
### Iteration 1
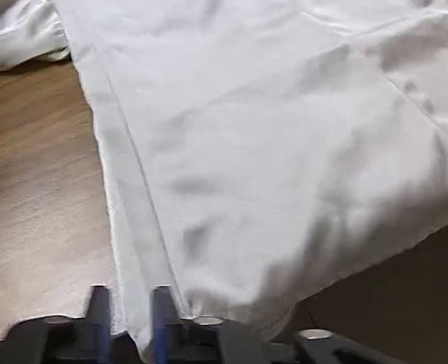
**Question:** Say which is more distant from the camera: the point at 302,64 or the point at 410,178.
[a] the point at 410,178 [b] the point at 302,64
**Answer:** b

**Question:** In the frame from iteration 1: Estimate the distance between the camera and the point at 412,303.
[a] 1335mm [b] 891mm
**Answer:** b

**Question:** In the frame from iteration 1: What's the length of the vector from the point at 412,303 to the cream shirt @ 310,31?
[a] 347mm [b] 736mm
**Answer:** b


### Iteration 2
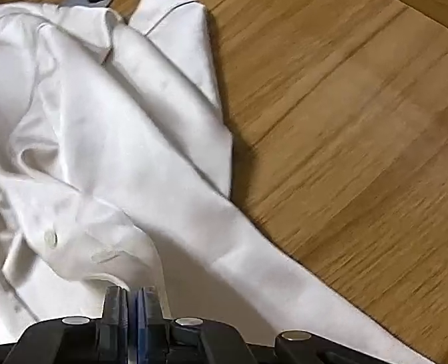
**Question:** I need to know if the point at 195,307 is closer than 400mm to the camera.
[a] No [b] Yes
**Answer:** b

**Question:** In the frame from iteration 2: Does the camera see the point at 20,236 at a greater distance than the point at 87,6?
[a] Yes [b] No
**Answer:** b

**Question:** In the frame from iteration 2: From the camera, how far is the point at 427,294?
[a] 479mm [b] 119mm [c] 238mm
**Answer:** c

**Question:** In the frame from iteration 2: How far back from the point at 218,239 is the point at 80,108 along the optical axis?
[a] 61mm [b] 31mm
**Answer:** a

